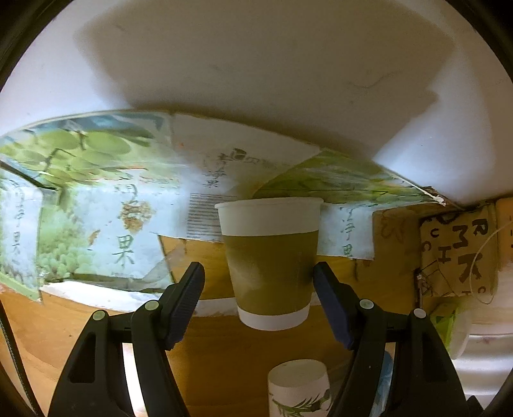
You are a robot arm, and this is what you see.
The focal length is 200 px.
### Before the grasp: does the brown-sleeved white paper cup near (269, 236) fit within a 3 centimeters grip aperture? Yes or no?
No

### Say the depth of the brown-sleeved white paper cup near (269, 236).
~10.5 centimeters

